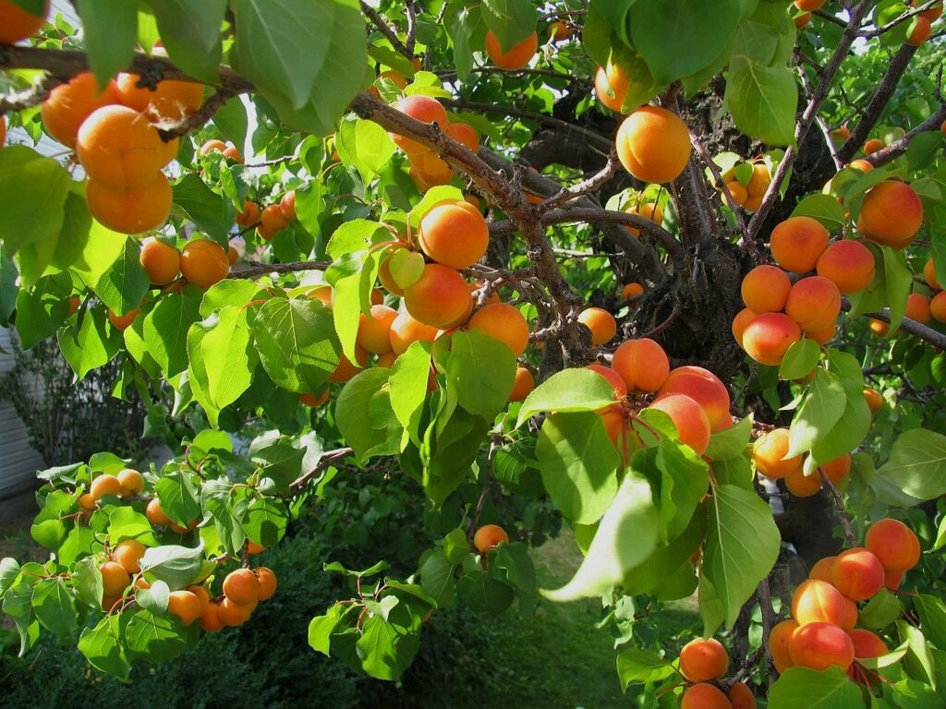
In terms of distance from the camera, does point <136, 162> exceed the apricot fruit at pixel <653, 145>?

No.

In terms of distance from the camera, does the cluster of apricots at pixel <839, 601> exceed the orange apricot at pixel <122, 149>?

Yes.

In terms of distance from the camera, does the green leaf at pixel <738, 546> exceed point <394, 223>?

No.

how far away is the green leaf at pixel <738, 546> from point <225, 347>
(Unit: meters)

Approximately 0.366 m.

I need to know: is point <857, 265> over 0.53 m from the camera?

Yes.

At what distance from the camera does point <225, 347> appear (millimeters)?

Approximately 691 mm.

